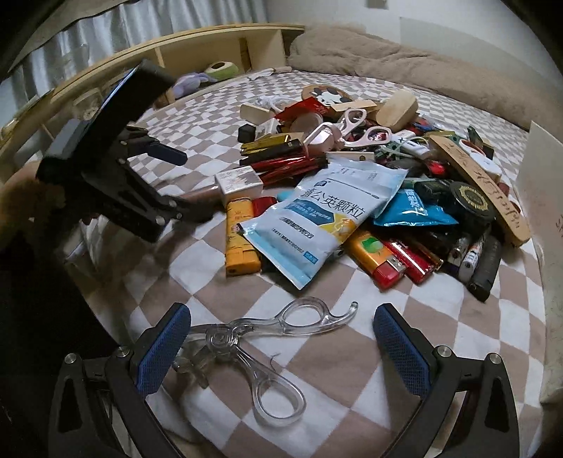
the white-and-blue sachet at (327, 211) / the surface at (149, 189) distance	0.133 m.
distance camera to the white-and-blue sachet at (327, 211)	0.147 m.
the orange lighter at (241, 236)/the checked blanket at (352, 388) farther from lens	The orange lighter.
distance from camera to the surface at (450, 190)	0.132 m.
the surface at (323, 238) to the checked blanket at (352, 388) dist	0.087 m.
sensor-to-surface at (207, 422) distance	0.082 m.
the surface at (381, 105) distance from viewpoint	0.294 m.
